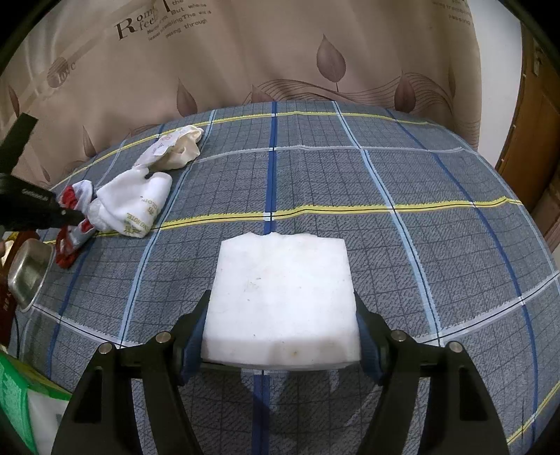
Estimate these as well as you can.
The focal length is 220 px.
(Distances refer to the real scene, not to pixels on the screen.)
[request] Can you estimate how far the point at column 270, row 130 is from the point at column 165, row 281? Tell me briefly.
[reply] 23.3 centimeters or so.
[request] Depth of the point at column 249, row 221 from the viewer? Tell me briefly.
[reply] Around 16.6 centimeters.
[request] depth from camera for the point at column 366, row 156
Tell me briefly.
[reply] Somewhere near 21.4 centimeters.
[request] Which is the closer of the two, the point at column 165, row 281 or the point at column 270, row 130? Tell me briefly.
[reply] I'd say the point at column 165, row 281.
